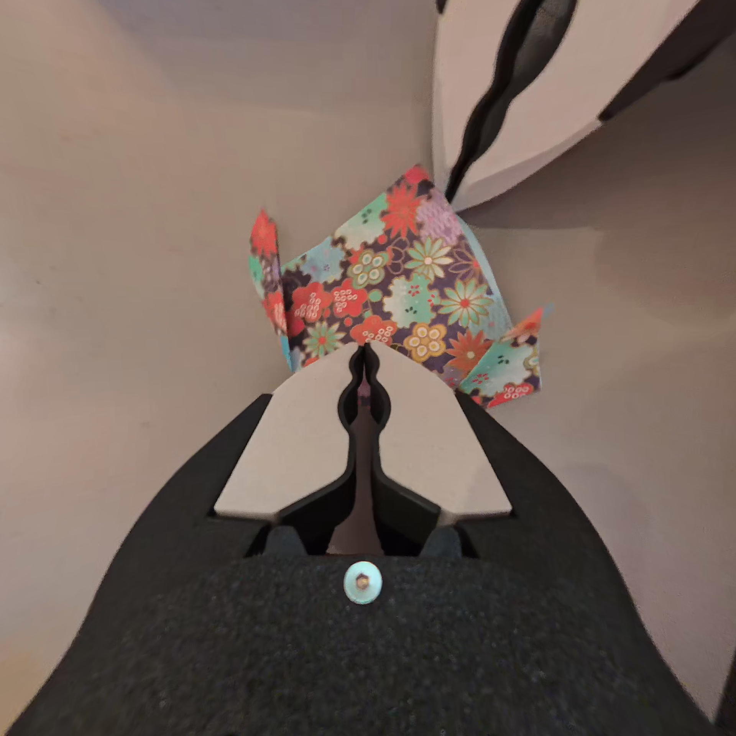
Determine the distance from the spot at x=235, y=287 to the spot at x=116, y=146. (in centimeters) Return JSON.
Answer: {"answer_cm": 12.1}
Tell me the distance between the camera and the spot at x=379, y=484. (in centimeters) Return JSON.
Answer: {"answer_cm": 7.1}
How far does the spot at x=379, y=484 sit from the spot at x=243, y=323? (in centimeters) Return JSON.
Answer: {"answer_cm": 12.4}
